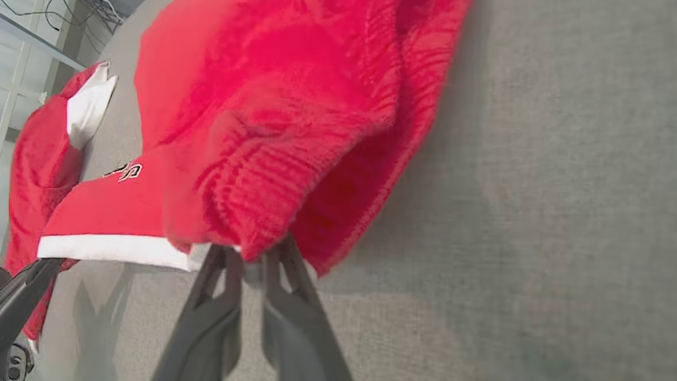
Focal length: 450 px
* **point 560,338 depth from viewpoint:** 5 in.
* **farther of point 108,128 and point 405,179:** Point 108,128.
* **which farther point 631,285 vs point 473,152:** Point 473,152.
